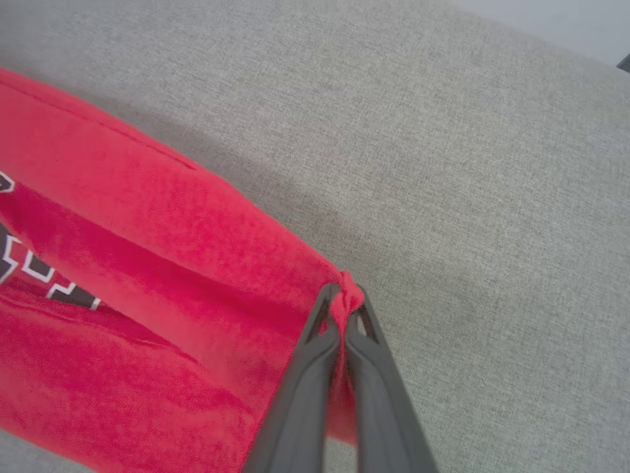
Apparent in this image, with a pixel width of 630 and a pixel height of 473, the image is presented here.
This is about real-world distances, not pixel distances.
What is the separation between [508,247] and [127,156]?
8.47 inches

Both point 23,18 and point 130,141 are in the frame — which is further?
point 23,18

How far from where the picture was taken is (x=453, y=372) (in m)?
0.172

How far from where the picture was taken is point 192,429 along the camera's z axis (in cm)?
16.3

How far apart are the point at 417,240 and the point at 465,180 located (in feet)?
0.167

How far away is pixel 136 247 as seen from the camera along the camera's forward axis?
0.174 meters

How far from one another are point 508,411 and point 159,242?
0.203 m

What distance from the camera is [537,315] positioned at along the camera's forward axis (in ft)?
0.581

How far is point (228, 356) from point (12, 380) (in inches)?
4.60

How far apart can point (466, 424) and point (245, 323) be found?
0.128 metres

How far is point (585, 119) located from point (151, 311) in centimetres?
30.1

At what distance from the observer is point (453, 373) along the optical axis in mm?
171

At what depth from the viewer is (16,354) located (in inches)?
6.88

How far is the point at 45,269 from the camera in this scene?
0.598 feet

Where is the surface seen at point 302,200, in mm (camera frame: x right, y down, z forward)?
(-7, -21, 191)

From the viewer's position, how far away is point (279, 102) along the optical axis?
0.208 m

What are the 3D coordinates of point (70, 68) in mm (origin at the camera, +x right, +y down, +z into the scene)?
(-161, -110, 218)

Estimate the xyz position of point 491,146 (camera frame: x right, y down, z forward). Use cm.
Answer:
(11.4, -5.8, 20.2)

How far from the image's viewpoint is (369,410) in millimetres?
61
